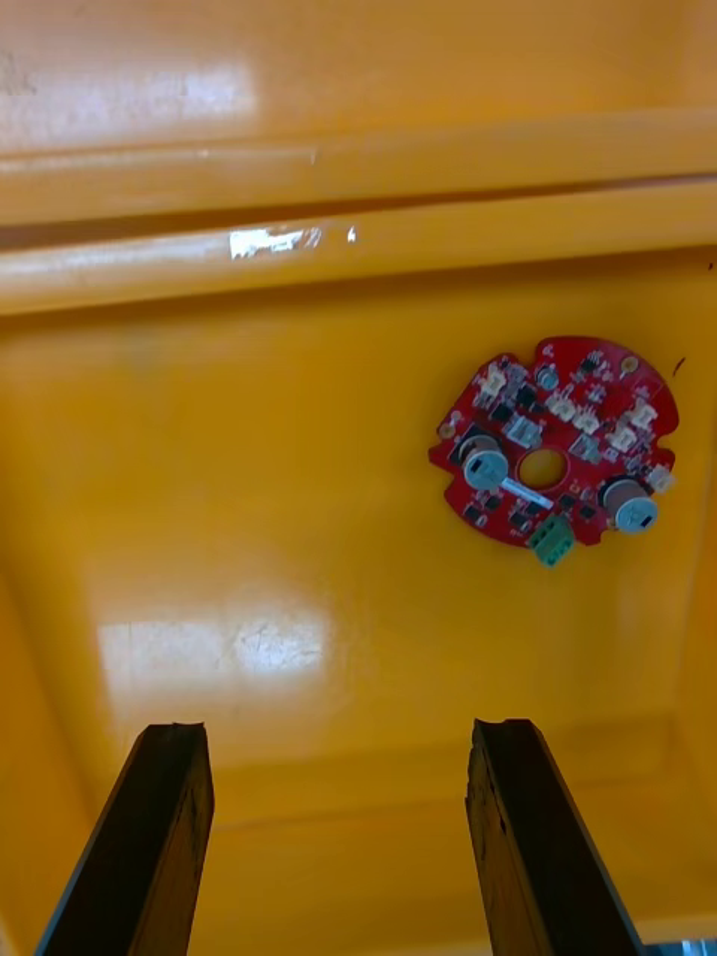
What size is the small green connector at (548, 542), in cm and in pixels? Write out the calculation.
Physical size ≈ 1.8 cm
Edges: (536, 555), (568, 524)
Apparent size = sqrt((568 - 536)^2 + (555 - 524)^2) = 45 px
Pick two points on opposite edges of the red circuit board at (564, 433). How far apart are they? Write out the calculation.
Physical size ≈ 8.9 cm
Edges: (462, 518), (648, 365)
Apparent size = sqrt((648 - 462)^2 + (518 - 365)^2) = 241 px
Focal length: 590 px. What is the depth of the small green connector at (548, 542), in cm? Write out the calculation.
Distance = focal length * physical size / apparent size = 590 * 1.8 / 45 = 23.6 cm
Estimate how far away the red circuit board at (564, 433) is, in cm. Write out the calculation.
Distance = focal length * physical size / apparent size = 590 * 8.9 / 241 = 21.8 cm
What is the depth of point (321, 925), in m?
0.268
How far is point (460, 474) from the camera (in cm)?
23.2
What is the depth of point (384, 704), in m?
0.278
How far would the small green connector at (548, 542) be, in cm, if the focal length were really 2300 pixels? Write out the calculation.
Distance = focal length * physical size / apparent size = 2300 * 1.8 / 45 = 92.0 cm
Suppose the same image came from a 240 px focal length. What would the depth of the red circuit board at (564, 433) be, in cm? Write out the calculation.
Distance = focal length * physical size / apparent size = 240 * 8.9 / 241 = 8.9 cm
